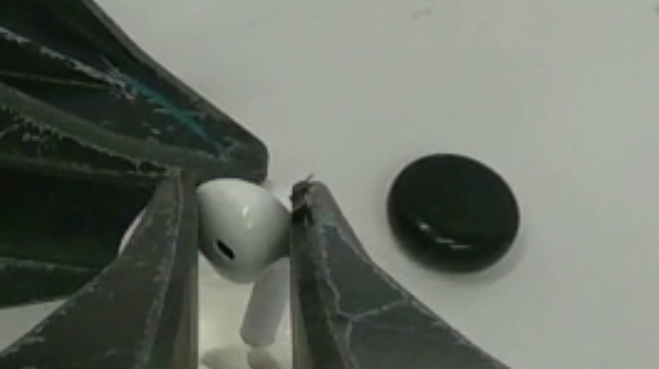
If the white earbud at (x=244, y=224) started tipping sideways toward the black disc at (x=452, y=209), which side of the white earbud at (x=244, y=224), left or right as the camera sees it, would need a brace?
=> right
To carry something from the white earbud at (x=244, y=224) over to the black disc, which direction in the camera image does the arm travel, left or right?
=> right
